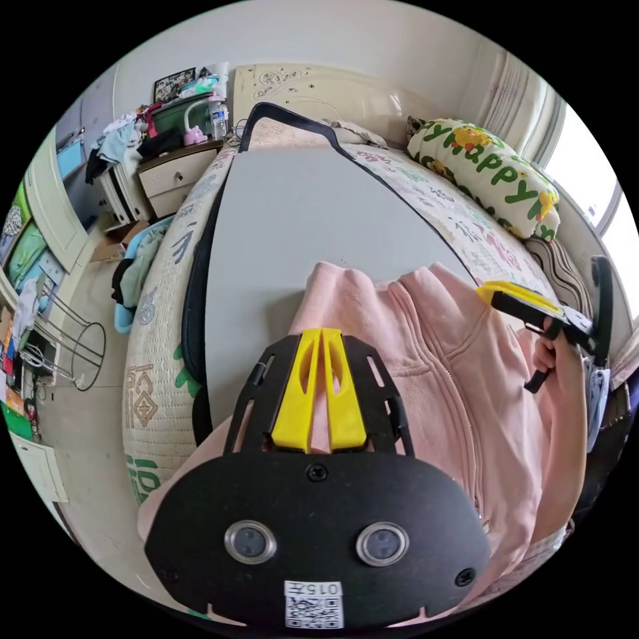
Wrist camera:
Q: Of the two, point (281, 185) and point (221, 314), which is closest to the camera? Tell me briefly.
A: Out of point (281, 185) and point (221, 314), closest to the camera is point (221, 314).
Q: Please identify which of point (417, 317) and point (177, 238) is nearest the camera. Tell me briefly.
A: In the comparison between point (417, 317) and point (177, 238), the closer to the camera is point (417, 317).
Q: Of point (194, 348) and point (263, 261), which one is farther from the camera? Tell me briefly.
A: For point (263, 261) versus point (194, 348), the deeper object is point (263, 261).
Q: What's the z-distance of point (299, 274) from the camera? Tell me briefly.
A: Along the camera's viewing axis, point (299, 274) is 25.4 centimeters out.
